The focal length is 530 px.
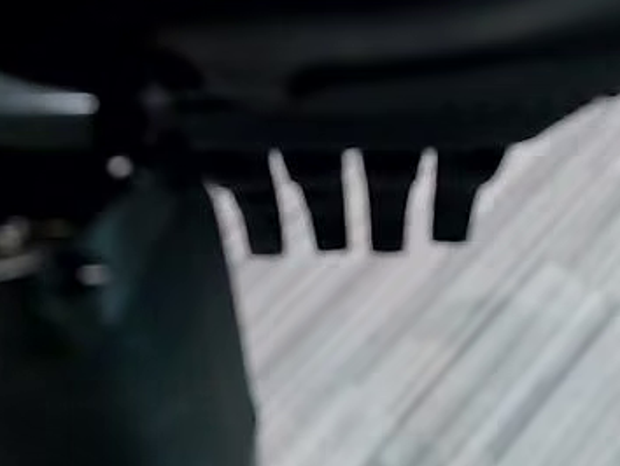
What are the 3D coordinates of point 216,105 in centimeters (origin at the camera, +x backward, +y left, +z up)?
(-6.6, 1.1, 1.5)

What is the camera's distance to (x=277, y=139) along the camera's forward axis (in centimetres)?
7.1

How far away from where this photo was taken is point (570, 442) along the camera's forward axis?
0.560 meters

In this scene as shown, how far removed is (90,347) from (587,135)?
807 millimetres

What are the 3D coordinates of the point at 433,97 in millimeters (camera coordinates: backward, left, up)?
(-61, -14, 16)

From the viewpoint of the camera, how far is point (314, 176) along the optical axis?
0.334ft

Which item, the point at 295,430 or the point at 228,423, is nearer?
the point at 228,423

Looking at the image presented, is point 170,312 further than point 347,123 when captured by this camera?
Yes

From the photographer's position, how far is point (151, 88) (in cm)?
6.6

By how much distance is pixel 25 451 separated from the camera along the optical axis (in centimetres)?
8.4

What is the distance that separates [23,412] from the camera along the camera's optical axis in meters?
0.080

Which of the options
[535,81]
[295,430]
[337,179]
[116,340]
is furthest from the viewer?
[295,430]

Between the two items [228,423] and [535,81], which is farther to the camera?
[228,423]

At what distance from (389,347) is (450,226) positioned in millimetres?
551

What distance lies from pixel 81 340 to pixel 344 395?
0.586 m

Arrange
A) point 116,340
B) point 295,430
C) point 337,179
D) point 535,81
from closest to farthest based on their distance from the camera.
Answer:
point 535,81, point 116,340, point 337,179, point 295,430

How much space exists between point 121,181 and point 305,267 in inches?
25.33

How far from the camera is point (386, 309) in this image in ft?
2.194

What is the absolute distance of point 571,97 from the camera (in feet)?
0.199

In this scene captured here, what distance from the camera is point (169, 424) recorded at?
0.092 metres

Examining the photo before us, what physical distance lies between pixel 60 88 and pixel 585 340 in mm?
670

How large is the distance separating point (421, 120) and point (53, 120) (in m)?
0.046

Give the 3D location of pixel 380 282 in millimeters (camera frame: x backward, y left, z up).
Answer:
(-687, -94, -66)
